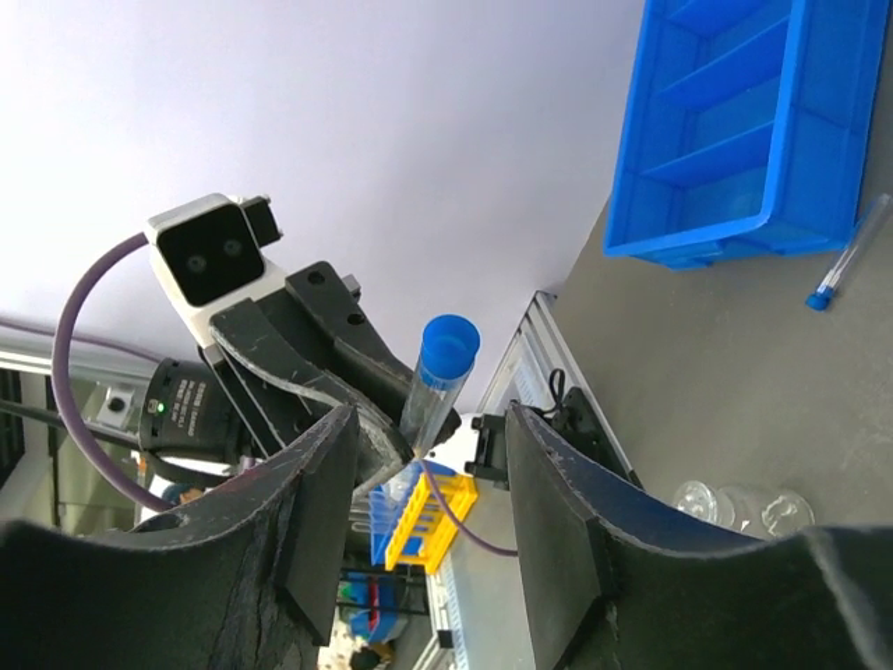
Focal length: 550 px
(1) Suppose someone insists the blue cap seen at (451, 338) is not closer to the camera than the tube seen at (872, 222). Are they right or wrong?
Solution: Wrong
(2) Suppose a depth sensor's output is colored so far things are bright and near things are dark. Which of the tube or the blue cap seen at (451, 338) shows up brighter?
Solution: The tube
(3) Suppose this picture is shown in a mirrored, selfie-style preview. Does the blue cap seen at (451, 338) appear on the right or left side of the tube?
Solution: Right
(4) Viewed from the camera, which direction does the tube move if it trades places with the blue cap seen at (451, 338): left or right?
Solution: Left
